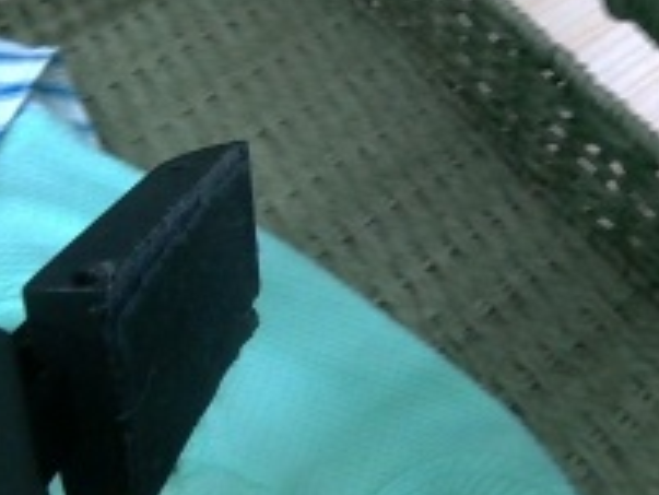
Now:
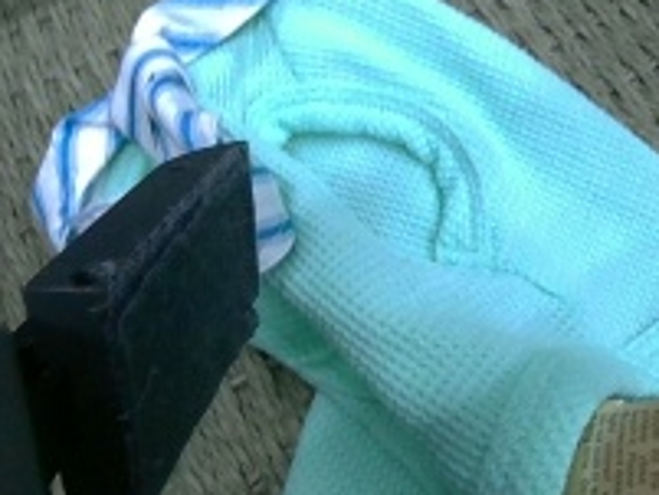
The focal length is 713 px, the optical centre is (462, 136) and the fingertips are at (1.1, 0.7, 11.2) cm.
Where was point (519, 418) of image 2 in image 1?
out of view
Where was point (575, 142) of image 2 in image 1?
[292, 310]
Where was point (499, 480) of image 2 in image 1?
out of view
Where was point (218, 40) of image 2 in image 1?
out of view
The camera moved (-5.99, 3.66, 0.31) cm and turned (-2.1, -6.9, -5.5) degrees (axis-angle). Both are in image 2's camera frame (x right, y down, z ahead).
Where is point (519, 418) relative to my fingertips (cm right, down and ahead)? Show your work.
Match in image 1: out of view, so can't triangulate
Depth ≈ 14.1 cm
Right of the camera = (x − centre x) × depth / focal length = (519 − 462) × 14.1 / 713 = 1.1 cm
Down from the camera = (y − centre y) × depth / focal length = (418 − 136) × 14.1 / 713 = 5.6 cm
From the fingertips = (right, down, depth) − fingertips = (1.1, 5.6, 14.1) − (1.1, 0.7, 11.2) = (0.0, 4.9, 2.9) cm
Would the fingertips close on that exact spot? no
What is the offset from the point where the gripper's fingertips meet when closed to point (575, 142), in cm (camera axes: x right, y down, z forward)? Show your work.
Match in image 1: (292, 310)
Lens distortion: small
Without the rotation = (292, 310) rotated by (2.1, 6.9, 5.5) degrees = (367, 267)
Shift in x = 367 − 575 = -208 px
Pixels from centre = 367 − 462 = -95 px
Depth = (focal length × move right − pixels from centre × move ahead) / shift = (713 × (-5.99) − (-95) × 0.31) / (-208) = (-4270.87 − (-29.45)) / (-208) = -4241.42 / (-208) = 20.4 cm
Right of the camera = (x − centre x) × depth / focal length = (575 − 462) × 20.4 / 713 = 3.2 cm
Down from the camera = (y − centre y) × depth / focal length = (142 − 136) × 20.4 / 713 = 0.2 cm
From the fingertips = (right, down, depth) − fingertips = (3.2, 0.2, 20.4) − (1.1, 0.7, 11.2) = (2.1, -0.5, 9.2) cm
Would the fingertips close on that exact spot? no
